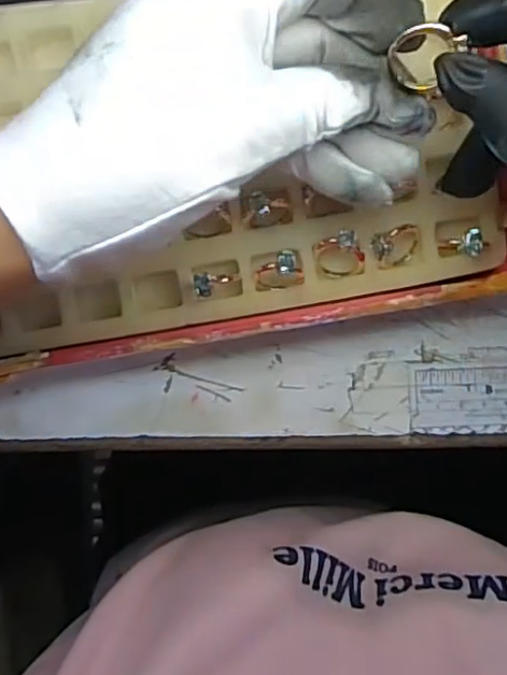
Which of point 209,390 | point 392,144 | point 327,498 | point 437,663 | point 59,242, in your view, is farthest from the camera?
point 327,498

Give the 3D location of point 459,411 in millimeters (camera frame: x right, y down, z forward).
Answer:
(89, 32, 293)

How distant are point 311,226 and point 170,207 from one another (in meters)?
0.102

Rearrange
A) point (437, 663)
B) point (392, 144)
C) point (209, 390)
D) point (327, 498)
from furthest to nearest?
point (327, 498) > point (209, 390) > point (437, 663) > point (392, 144)

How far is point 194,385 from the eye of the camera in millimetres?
295

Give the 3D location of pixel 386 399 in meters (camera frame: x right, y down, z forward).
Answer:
(0.058, 0.027, 0.294)

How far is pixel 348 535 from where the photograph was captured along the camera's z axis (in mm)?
311

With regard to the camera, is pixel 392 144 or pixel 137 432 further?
pixel 137 432

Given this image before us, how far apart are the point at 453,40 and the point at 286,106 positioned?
5.2 cm

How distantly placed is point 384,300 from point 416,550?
0.130 meters

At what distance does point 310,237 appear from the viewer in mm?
268

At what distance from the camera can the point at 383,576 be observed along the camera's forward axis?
0.309m

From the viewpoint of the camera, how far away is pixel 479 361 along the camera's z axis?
0.291 metres

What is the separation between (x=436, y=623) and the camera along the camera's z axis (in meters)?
0.270

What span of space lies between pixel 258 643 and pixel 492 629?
3.58 inches

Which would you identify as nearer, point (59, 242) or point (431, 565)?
point (59, 242)

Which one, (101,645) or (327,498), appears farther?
(327,498)

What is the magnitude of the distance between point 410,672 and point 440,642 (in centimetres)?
1.8

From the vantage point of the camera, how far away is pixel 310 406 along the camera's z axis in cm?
29.4

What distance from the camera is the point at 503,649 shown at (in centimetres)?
26.0

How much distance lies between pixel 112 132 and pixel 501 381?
202 mm

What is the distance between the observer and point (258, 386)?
0.294 m

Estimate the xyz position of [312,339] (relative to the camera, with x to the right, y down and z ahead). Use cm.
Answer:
(2.6, 0.1, 29.3)
